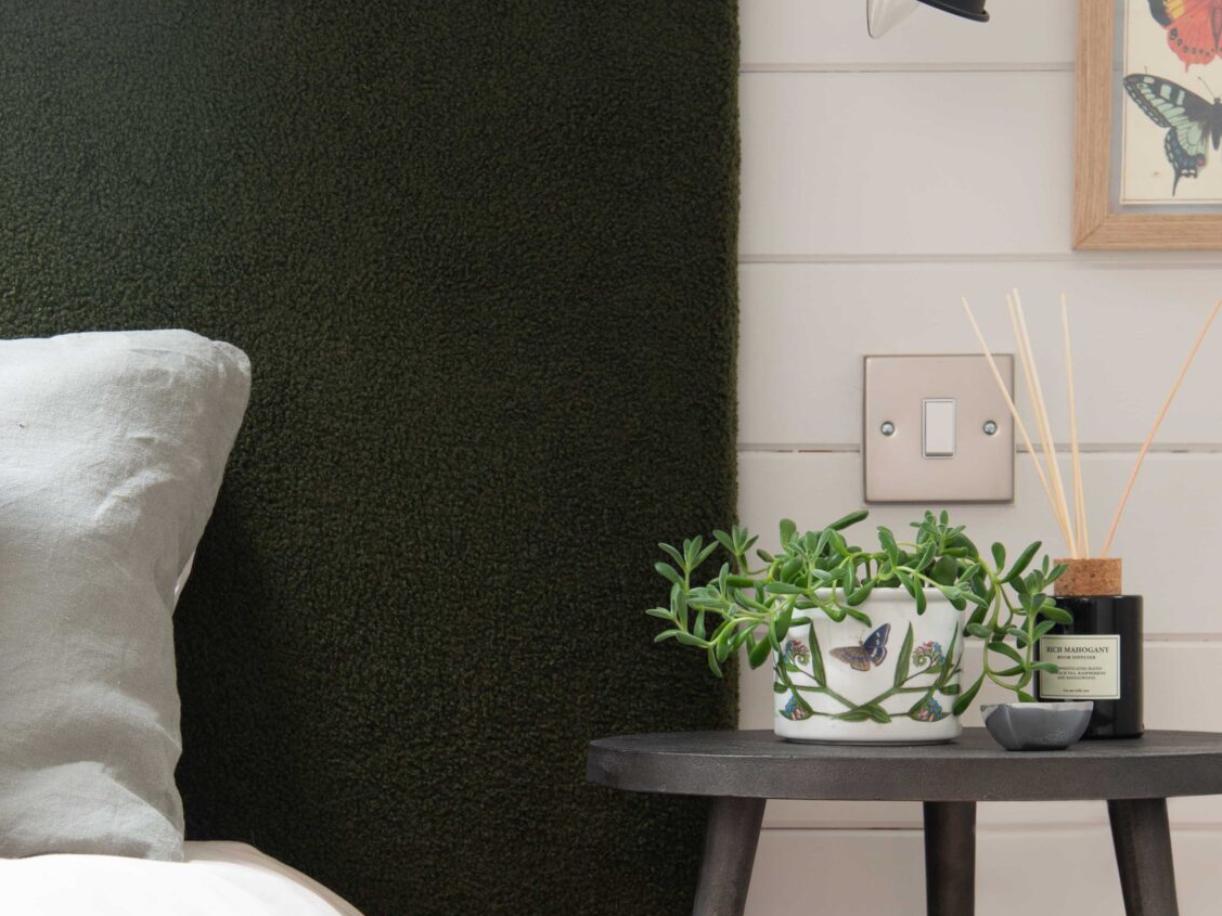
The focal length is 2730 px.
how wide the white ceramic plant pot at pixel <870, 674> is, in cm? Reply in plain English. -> Measured across, the white ceramic plant pot at pixel <870, 674> comes to 10.3 cm.
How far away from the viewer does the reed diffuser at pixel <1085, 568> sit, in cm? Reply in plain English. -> The estimated depth of the reed diffuser at pixel <1085, 568> from the camera is 154.5 cm.
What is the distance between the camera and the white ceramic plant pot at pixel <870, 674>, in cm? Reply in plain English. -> Measured from the camera, the white ceramic plant pot at pixel <870, 674> is 147.5 cm away.
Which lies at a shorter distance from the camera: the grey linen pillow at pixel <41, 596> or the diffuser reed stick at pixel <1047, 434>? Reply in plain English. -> When the grey linen pillow at pixel <41, 596> and the diffuser reed stick at pixel <1047, 434> are compared by distance to the camera, the closer is the grey linen pillow.
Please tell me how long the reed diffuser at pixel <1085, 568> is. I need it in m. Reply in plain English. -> The length of the reed diffuser at pixel <1085, 568> is about 0.244 m.
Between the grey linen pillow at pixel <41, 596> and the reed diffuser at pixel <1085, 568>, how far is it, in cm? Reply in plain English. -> From the reed diffuser at pixel <1085, 568> to the grey linen pillow at pixel <41, 596> it is 58.0 cm.
